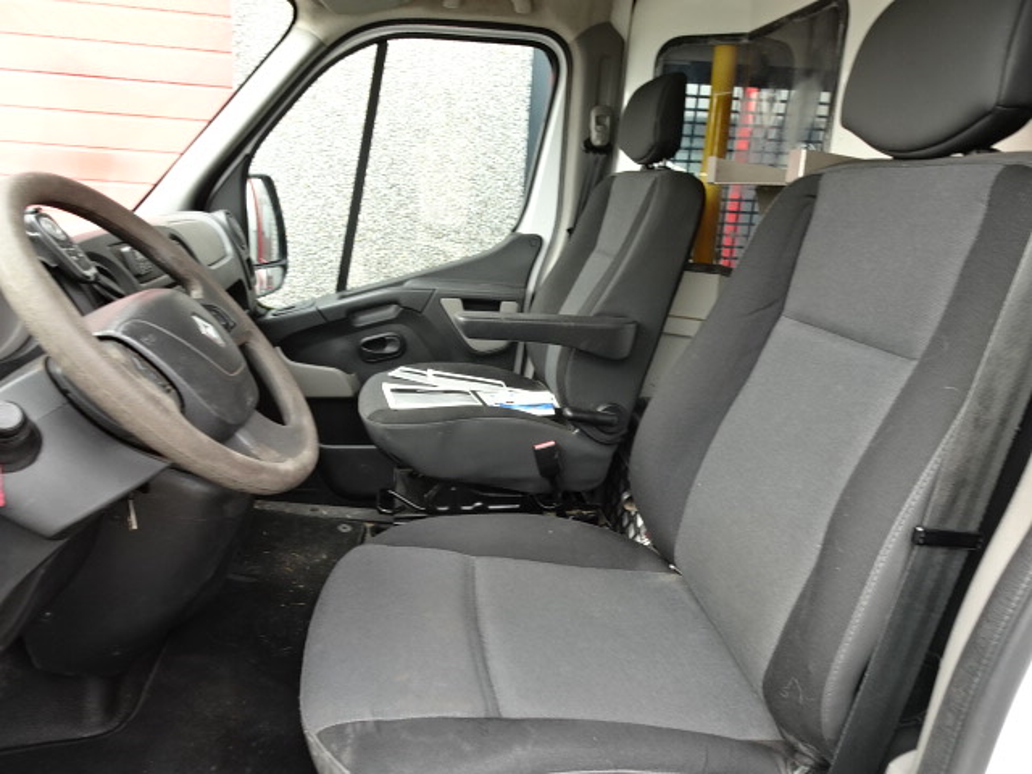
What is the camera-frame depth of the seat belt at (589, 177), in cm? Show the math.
Opposite edges: (594, 106), (572, 232)
Physical size across the line of sight ≈ 37.0 cm
Size in pixels = √((594 - 572)² + (232 - 106)²) = 128 px
Focal length ≈ 710 px
Distance from the camera = focal length · physical size / size in pixels = 710 · 37.0 / 128 = 205.2 cm
